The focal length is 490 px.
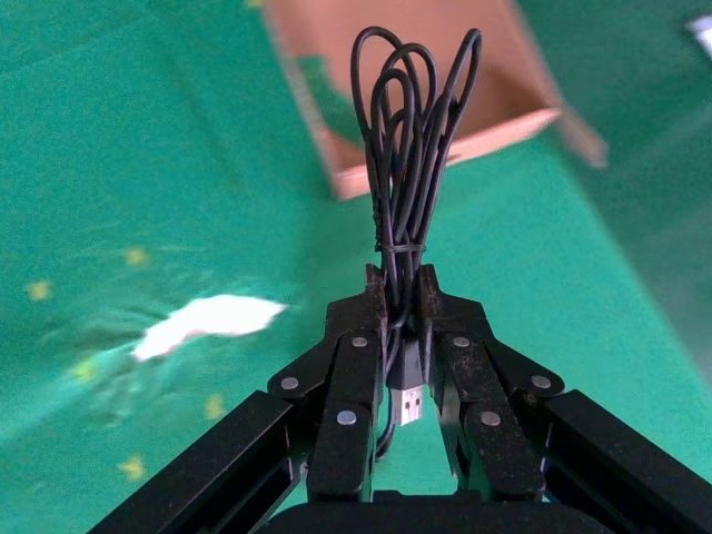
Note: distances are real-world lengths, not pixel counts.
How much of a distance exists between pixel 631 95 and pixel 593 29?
74 mm

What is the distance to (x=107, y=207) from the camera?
1.157 ft

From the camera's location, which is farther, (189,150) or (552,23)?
(552,23)

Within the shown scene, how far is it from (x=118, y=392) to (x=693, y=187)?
49.4cm

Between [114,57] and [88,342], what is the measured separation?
0.717ft

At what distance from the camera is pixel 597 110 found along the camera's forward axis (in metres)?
0.43

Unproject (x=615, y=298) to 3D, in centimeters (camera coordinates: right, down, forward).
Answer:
(21.1, 2.6, 38.7)

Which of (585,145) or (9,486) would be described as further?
(585,145)

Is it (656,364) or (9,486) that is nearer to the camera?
(9,486)

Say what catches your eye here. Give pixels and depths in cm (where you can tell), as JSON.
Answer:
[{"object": "bundled thin cable", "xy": [411, 146]}, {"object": "box", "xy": [505, 127], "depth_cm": 37.5}]

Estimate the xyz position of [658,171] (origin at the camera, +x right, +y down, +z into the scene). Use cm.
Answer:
(26.7, -8.4, 42.1)

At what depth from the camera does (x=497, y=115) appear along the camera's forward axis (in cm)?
40.9

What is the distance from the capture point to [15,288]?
333mm

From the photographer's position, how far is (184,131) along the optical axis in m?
0.37

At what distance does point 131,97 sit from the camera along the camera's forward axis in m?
0.37

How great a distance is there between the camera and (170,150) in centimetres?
36.7

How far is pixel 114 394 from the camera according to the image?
326 millimetres

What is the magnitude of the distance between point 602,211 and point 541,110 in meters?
0.10
